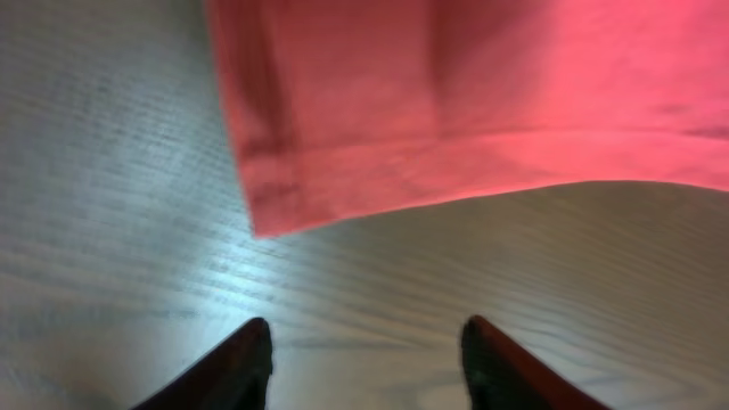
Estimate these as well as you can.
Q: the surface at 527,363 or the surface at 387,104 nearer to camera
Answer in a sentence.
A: Measured from the camera, the closer of the surface at 527,363 and the surface at 387,104 is the surface at 527,363.
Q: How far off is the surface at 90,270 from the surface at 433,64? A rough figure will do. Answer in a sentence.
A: The 3D distance between the surface at 433,64 and the surface at 90,270 comes to 15 centimeters.
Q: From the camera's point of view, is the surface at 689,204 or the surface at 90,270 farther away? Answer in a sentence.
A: Between the surface at 90,270 and the surface at 689,204, the greater distance from the camera belongs to the surface at 689,204.
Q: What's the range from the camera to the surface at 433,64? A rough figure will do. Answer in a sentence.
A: The distance between the lens and the surface at 433,64 is 13 centimeters.
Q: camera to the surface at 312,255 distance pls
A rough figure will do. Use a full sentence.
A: The distance between the camera and the surface at 312,255 comes out to 16 centimeters.
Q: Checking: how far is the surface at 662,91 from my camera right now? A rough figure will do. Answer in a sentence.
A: The surface at 662,91 lies at roughly 16 centimeters from the camera.
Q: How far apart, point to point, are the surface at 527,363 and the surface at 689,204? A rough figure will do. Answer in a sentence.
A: The Euclidean distance from the surface at 527,363 to the surface at 689,204 measures 21 centimeters.
